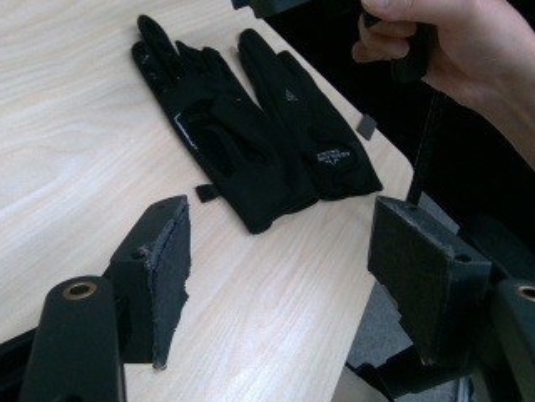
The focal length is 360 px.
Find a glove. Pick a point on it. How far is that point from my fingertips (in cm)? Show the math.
Where the fingertips would meet: at (280, 224), depth ≈ 11.4 cm
Glove: at (295, 103), depth ≈ 37.0 cm
Forward = object depth − fingertip depth = 37.0 − 11.4 = 25.6 cm
Right of the fingertips ≈ 3.7 cm
Down from the fingertips ≈ -10.7 cm
Distance = √(forward² + right² + down²) = √(25.6² + 3.7² + (-10.7)²) = 28.0 cm
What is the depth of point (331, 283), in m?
0.292
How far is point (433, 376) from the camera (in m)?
0.462
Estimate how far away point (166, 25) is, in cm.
35.2
